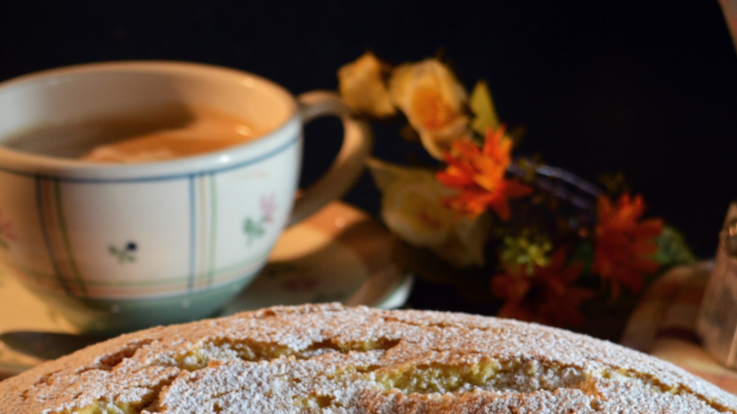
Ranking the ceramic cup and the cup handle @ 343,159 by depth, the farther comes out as the cup handle.
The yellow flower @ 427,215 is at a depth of 0.496 metres.
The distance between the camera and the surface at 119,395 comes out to 0.361 metres.
